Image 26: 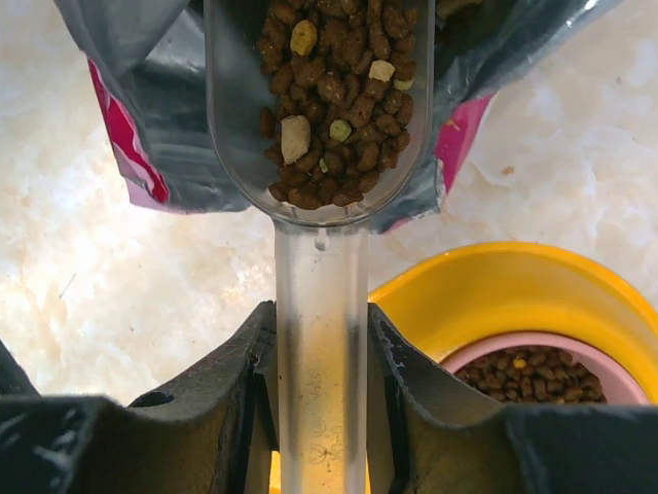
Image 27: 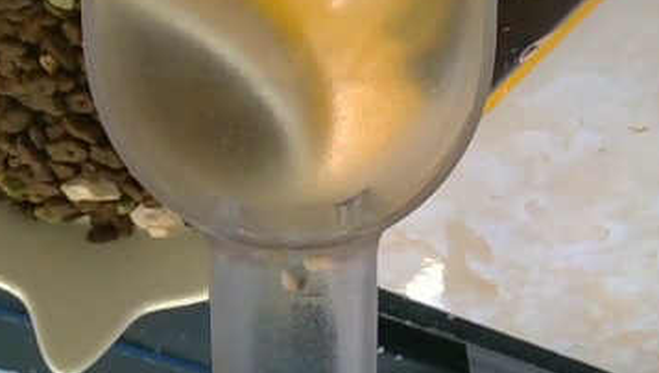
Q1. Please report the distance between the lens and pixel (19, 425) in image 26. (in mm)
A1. 32 mm

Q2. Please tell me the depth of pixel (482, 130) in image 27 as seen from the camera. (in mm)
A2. 260 mm

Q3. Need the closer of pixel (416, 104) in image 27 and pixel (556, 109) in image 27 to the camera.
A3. pixel (416, 104) in image 27

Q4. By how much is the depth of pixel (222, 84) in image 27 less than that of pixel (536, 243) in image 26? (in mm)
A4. 155 mm

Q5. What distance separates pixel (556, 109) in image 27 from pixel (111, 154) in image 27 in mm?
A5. 135 mm

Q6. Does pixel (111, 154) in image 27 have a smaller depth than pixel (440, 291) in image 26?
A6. yes

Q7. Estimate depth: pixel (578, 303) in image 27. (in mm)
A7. 327 mm

